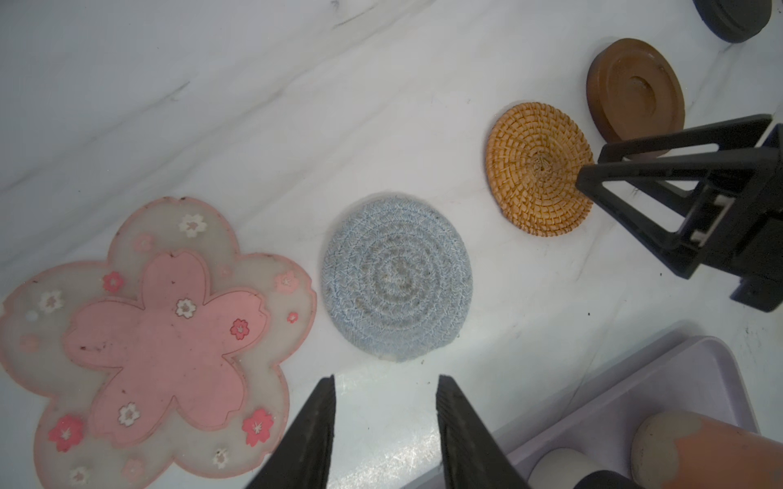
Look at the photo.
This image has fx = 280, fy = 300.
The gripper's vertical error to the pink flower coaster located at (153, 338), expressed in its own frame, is 2.9 cm down.
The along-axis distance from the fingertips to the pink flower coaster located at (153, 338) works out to 5.2 cm.
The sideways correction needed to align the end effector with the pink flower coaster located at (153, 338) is 13.2 cm to the left.
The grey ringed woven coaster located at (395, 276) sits 9.6 cm from the gripper's fingertips.
